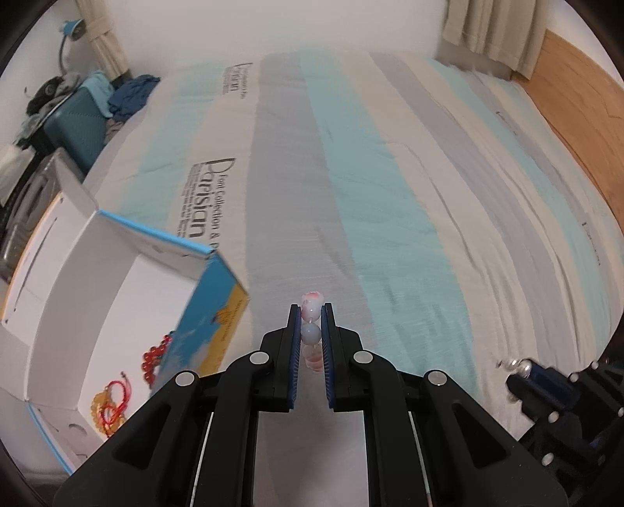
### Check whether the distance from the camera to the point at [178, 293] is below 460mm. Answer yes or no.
Yes

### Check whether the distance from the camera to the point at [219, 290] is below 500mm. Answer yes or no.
Yes

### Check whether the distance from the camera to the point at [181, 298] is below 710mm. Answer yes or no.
Yes

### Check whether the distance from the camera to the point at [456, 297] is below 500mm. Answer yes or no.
Yes

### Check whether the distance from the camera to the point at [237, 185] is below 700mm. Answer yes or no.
Yes

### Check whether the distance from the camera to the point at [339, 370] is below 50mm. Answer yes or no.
No

